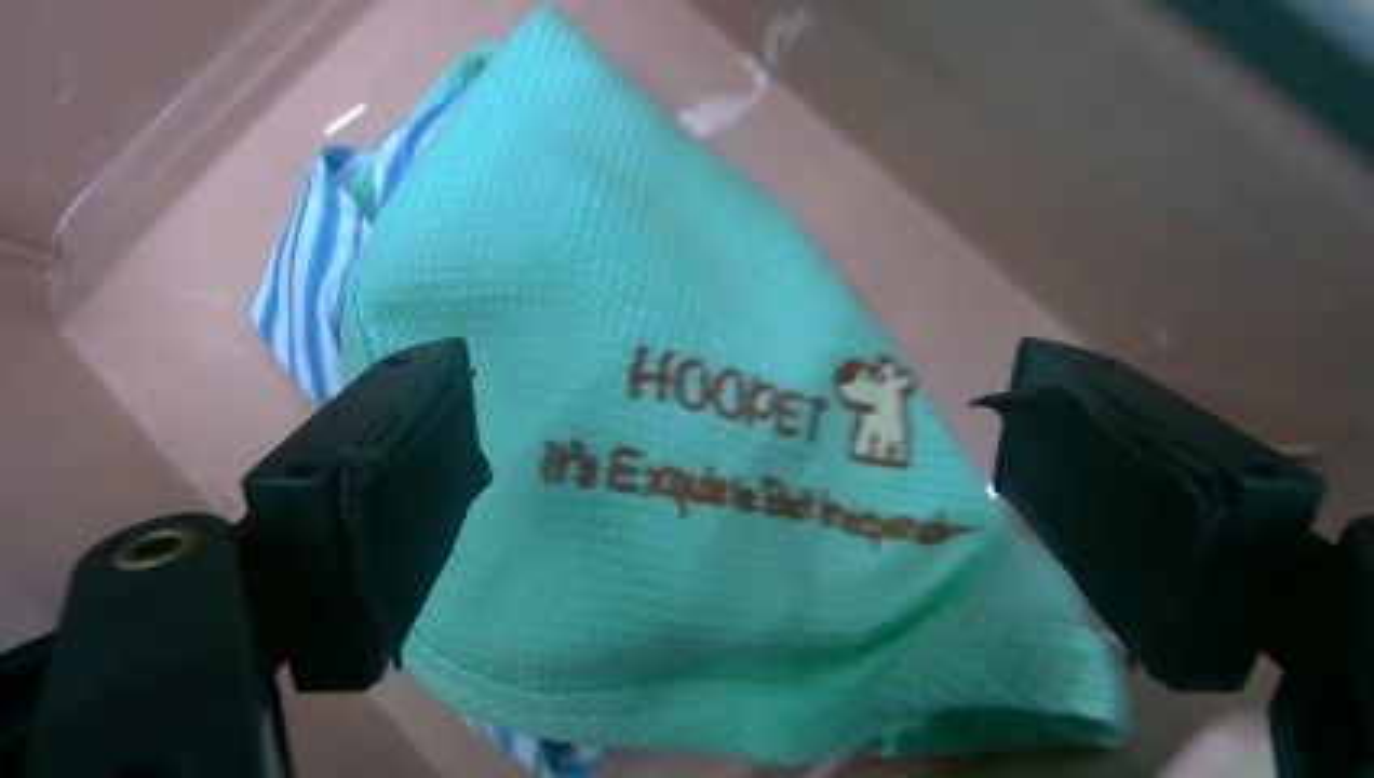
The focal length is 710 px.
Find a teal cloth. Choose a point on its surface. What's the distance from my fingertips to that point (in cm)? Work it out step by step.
Where the fingertips would meet: at (750, 401), depth ≈ 11.2 cm
Teal cloth: at (746, 581), depth ≈ 12.5 cm
Ahead = object depth − fingertip depth = 12.5 − 11.2 = 1.3 cm
Right of the fingertips ≈ 0.1 cm
Down from the fingertips ≈ 3.2 cm
Straight-line distance = √(ahead² + right² + down²) = √(1.3² + 0.1² + 3.2²) = 3.5 cm
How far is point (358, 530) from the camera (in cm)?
6.9
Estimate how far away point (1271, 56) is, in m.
0.084
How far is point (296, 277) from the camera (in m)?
0.157
